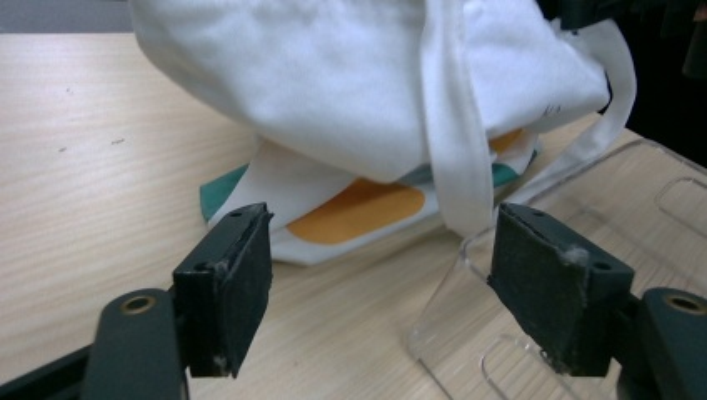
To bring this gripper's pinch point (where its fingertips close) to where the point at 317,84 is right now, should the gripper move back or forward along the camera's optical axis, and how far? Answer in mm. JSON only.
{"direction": "forward", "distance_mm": 39}

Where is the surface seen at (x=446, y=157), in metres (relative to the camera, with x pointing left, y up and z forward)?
(-0.042, 0.020, 0.165)

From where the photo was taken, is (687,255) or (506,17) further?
(687,255)

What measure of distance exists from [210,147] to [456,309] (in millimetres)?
222

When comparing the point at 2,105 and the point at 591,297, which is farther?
the point at 2,105

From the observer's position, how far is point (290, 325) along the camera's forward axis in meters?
0.193

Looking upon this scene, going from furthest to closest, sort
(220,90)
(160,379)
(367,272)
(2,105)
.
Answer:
(2,105) > (367,272) > (220,90) > (160,379)

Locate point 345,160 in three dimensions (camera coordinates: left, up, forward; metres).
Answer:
(0.004, 0.018, 0.166)

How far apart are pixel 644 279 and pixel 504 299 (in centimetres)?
27.8

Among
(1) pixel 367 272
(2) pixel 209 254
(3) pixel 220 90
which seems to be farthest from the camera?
(1) pixel 367 272

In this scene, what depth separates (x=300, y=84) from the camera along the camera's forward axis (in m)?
0.151

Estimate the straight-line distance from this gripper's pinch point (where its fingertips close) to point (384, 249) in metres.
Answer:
0.140

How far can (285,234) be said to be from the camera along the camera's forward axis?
0.201 metres

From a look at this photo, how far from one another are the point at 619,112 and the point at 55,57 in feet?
1.587

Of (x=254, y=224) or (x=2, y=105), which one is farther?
(x=2, y=105)

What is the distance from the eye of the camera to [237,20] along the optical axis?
0.138 metres

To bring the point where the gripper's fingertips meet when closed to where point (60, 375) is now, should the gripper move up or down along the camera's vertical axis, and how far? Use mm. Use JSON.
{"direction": "down", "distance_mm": 21}

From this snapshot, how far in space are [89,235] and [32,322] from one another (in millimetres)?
53

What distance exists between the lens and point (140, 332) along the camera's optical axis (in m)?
0.057

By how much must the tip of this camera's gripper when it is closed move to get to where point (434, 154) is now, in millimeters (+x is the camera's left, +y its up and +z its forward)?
(-27, 29, 52)

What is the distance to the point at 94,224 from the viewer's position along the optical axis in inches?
8.31

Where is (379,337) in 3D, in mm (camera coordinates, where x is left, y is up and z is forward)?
(-14, -76, 201)

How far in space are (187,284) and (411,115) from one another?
0.126m

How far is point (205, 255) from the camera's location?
0.235 ft

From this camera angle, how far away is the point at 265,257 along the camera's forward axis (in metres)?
0.094

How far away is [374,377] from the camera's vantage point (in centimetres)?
18.3

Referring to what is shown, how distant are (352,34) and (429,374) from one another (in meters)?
0.173
